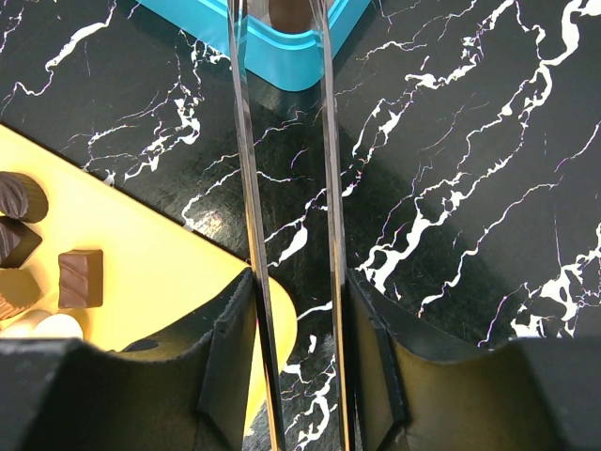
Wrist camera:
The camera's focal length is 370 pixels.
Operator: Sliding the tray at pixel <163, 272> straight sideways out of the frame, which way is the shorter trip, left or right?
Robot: Left
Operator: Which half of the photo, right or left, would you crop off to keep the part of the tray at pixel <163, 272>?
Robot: Right
